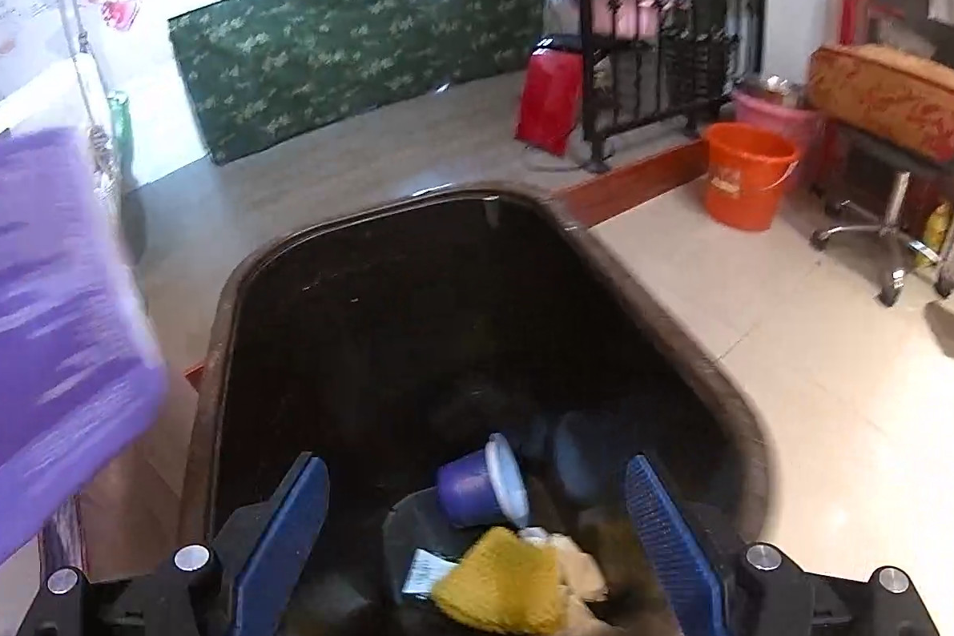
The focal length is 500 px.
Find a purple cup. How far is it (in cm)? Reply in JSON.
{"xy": [480, 486], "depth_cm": 40.3}
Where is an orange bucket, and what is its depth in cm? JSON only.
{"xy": [751, 164], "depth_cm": 110.9}
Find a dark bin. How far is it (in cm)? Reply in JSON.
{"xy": [378, 341], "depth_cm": 35.7}
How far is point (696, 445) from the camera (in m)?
0.168
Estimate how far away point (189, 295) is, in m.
1.110
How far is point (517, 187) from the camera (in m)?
0.305
